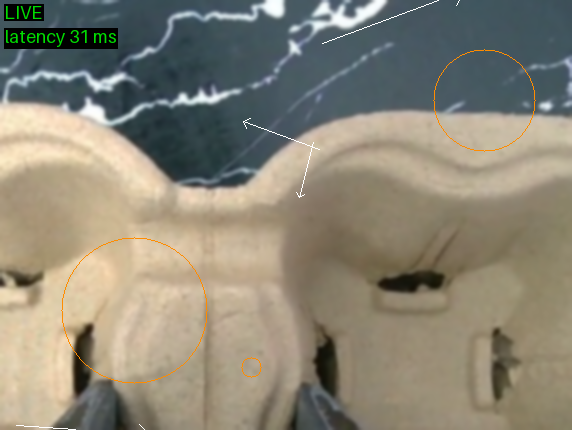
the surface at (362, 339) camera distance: 7 inches
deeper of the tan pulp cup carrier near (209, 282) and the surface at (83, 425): The tan pulp cup carrier near (209, 282)
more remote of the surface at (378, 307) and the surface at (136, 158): The surface at (378, 307)
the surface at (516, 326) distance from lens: 7 inches
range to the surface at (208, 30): 9 inches
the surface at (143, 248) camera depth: 5 inches
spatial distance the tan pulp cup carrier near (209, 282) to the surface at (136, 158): 1 inch
